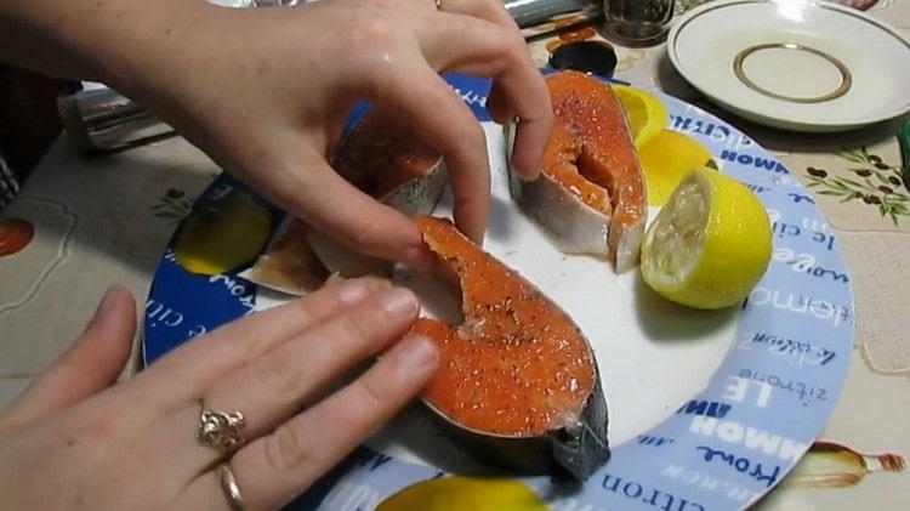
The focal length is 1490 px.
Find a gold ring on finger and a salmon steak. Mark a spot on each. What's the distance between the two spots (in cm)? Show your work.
Gold ring on finger: pixel (220, 429), depth ≈ 53.3 cm
Salmon steak: pixel (512, 364), depth ≈ 60.6 cm
Difference in the image plane ≈ 10.9 cm
Depth difference = 60.6 − 53.3 = 7.3 cm
Total distance = √(difference in the image plane² + depth difference²) = √(10.9² + 7.3²) = 13.1 cm
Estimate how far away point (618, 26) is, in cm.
85.7
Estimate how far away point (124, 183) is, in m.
0.752
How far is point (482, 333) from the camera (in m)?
0.618
